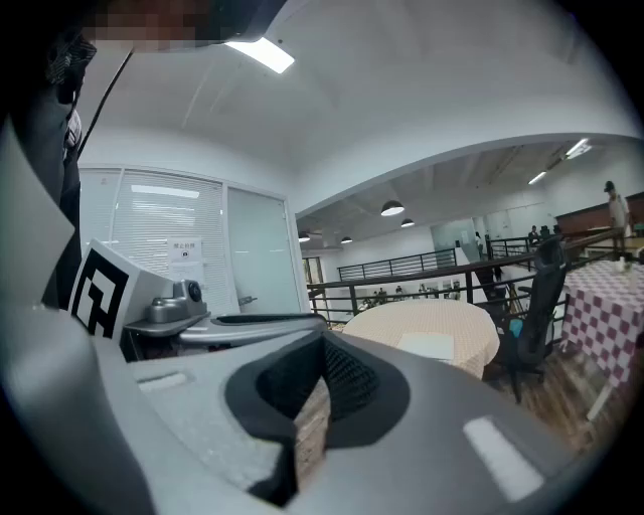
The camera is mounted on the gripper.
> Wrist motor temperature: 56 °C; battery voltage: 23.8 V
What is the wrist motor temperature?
56 °C
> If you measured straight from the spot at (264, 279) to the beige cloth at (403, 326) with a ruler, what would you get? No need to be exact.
1.7 metres.
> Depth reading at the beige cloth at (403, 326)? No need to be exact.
0.9 metres.
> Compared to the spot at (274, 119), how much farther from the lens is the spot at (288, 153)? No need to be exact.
0.6 metres.
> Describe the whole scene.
A wide fisheye view shows a large indoor space with white walls and hanging lamps, with a grey gripper filling the foreground. Beyond it are a round table with a pale cloth, a dark chair, a table with a checkered cloth, and dark railings. On the left are windows with blinds, and a few people are visible in the distance on the right.
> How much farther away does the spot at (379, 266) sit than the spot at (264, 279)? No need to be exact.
6.3 metres.
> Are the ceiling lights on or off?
Some are on.
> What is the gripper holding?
Nothing, as far as can be seen.
